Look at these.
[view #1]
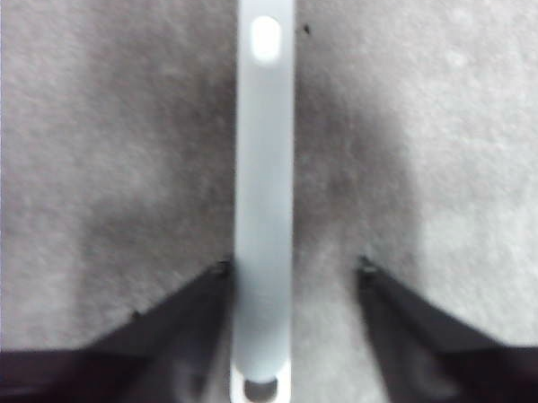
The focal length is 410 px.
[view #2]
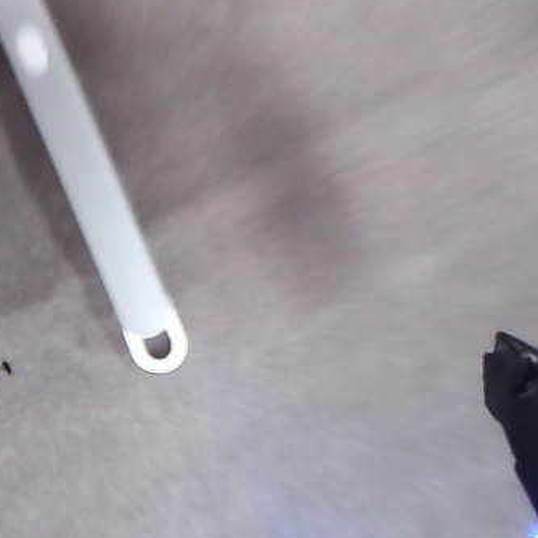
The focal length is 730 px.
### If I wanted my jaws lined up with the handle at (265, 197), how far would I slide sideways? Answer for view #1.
Left by 0.9 cm

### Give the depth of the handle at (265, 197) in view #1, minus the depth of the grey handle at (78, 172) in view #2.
-13.6 cm

